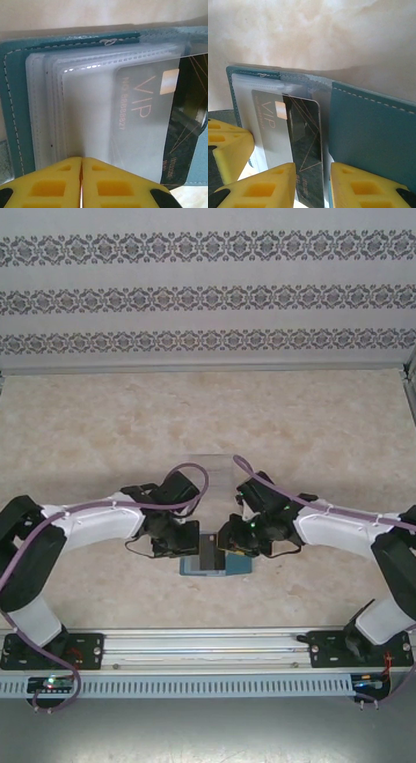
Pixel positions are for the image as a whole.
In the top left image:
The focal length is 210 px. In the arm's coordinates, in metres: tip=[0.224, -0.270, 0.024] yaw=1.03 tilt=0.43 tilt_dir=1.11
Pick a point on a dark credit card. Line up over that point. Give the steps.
Dark credit card: at (195, 94)
Going straight down, the gripper lands at: (71, 151)
Gap right in the picture ≈ 0.057 m
Gap up in the picture ≈ 0.027 m
Picture right, in the arm's axes = (cos(yaw), sin(yaw)) = (cos(1.03), sin(1.03)) = (0.515, 0.857)
Picture up, in the arm's axes = (-sin(yaw), cos(yaw)) = (-0.857, 0.515)
Move = gap right · picture right + gap up · picture up = 0.057 · (0.515, 0.857) + 0.027 · (-0.857, 0.515) = (0.006, 0.063) m
Goal = tip + move = (0.224, -0.270) + (0.006, 0.063) = (0.230, -0.207) m
Length of the move = √(0.006² + 0.063²) = 0.063 m
Lined up to begin with (within 0.02 m)? 0.063 ≥ 0.02, so no
